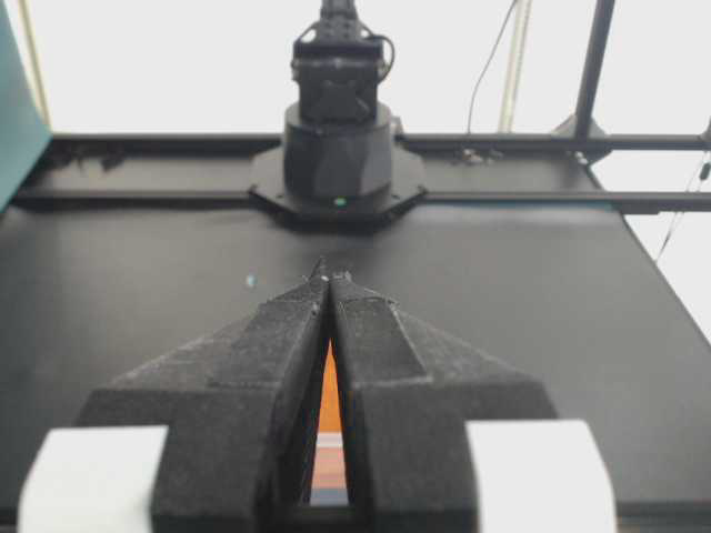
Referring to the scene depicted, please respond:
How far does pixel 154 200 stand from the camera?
0.660m

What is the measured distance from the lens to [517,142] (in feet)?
2.580
